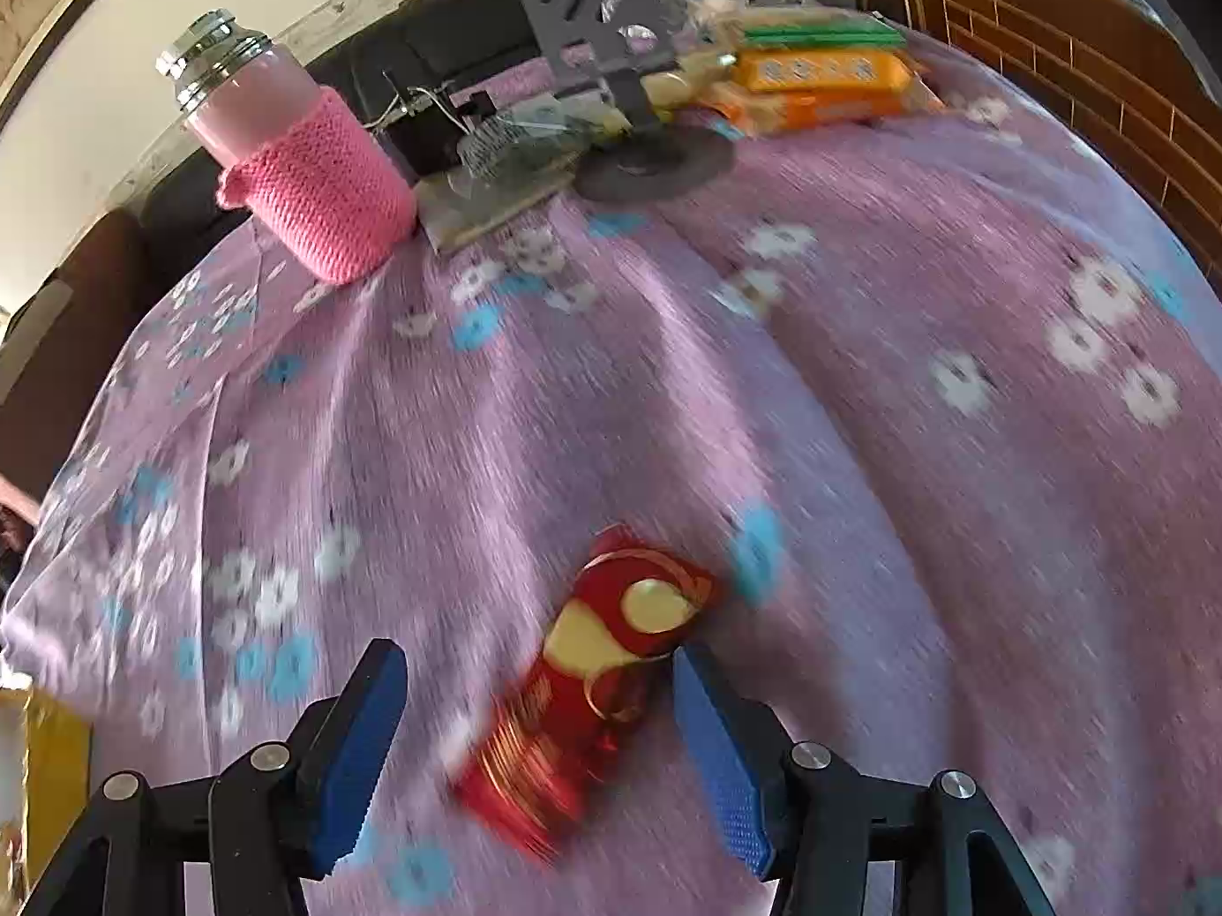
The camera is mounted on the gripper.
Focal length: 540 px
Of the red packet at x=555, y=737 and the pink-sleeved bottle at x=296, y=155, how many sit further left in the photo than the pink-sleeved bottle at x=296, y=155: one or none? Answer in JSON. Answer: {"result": "none"}
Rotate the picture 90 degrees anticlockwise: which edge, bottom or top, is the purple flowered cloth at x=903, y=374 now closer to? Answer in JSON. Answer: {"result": "top"}
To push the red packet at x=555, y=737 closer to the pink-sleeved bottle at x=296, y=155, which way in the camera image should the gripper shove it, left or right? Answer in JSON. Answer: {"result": "left"}
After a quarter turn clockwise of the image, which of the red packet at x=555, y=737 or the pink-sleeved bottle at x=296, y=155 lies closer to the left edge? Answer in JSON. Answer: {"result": "the red packet"}
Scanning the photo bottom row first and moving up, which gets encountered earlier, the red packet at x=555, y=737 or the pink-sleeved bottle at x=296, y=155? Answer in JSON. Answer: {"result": "the red packet"}
